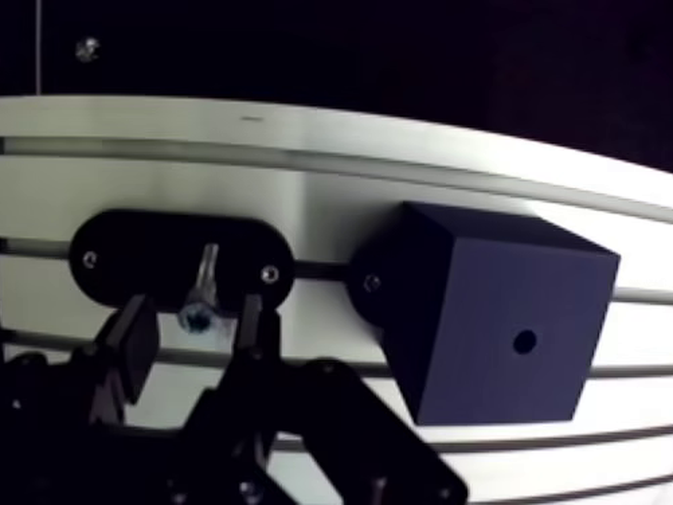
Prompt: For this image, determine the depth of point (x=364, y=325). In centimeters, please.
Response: It's roughly 25.0 centimeters from the lens.

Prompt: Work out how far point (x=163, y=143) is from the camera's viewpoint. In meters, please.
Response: 0.220 meters.

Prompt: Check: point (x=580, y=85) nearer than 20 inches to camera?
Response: Yes.

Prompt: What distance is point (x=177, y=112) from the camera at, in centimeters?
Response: Around 21.2 centimeters.

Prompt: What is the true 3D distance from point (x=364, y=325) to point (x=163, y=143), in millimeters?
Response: roughly 129 millimeters

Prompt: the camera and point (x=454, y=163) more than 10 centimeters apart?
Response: Yes.

